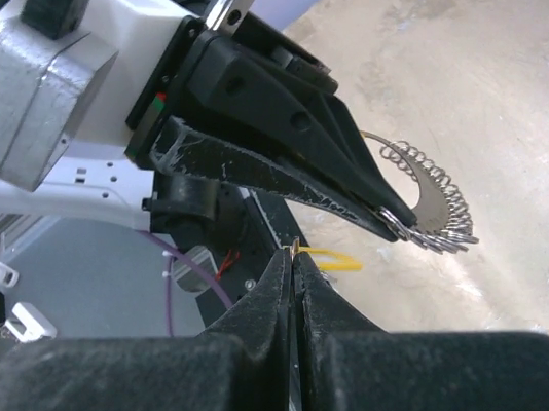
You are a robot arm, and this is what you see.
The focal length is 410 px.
**the depth at the spot at (16, 300) in millimetres? Leave out the unit.**
733

**When you look at this photo, can you tell me which of the two, the spot at (34, 111) or the spot at (511, 10), is positioned farther away from the camera that took it?**
spot at (511, 10)

**what is distance of the spot at (329, 91) to the camera
Use millimetres. Leave out the unit.**
213

**If you stretched a string from the spot at (202, 203) straight to the spot at (341, 121), how long would it be in millimetres? Leave out the unit.**
240

